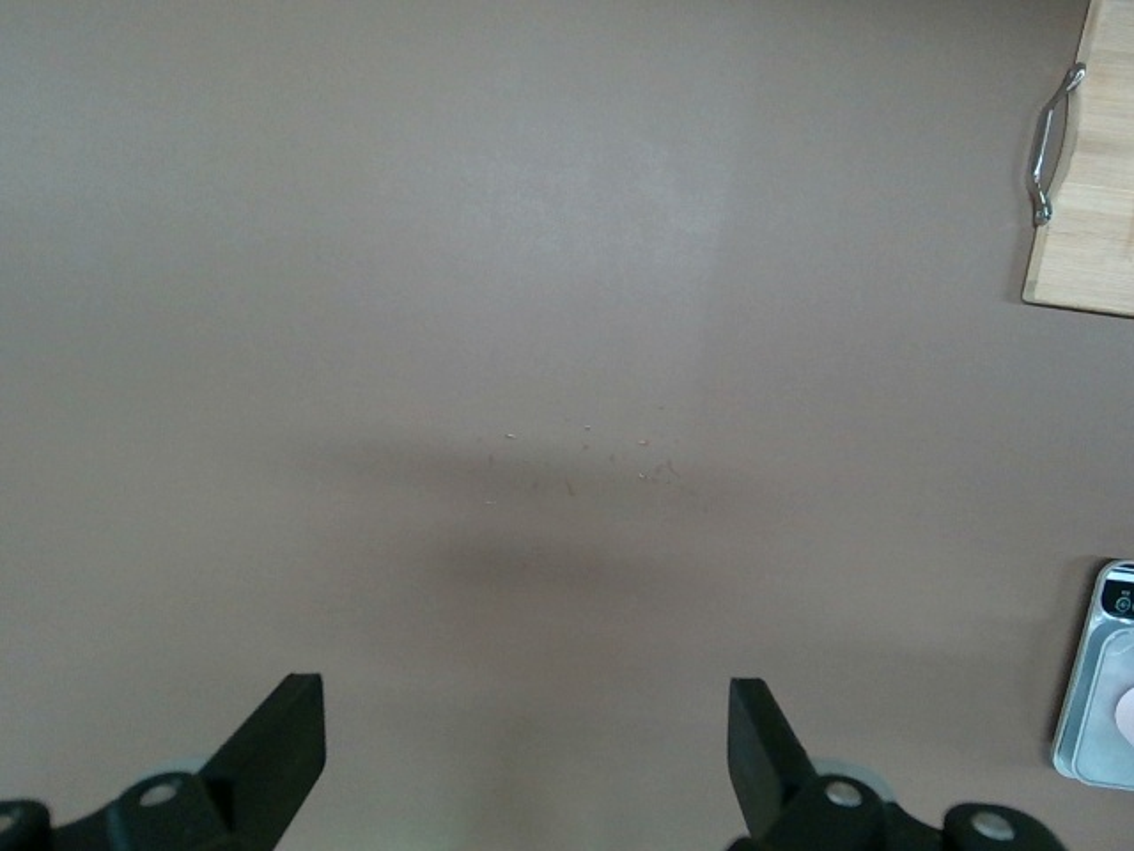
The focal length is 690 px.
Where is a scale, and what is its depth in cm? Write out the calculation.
Pixel: (1102, 672)
Edges: (1092, 593), (1092, 784)
Apparent span = 784 - 593 = 191 px
True span ≈ 16.6 cm
Distance from the camera = focal length · true span / apparent span = 690 · 16.6 / 191 = 60.0 cm
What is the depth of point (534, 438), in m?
0.579
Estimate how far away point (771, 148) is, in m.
0.538
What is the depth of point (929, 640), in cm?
60.5
